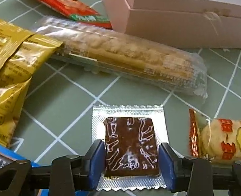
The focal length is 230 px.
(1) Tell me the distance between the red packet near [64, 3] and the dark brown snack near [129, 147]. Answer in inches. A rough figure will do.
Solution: 7 in
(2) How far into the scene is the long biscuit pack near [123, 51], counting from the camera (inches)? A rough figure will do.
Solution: 8 in
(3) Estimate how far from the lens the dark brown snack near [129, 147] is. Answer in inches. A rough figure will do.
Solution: 6 in
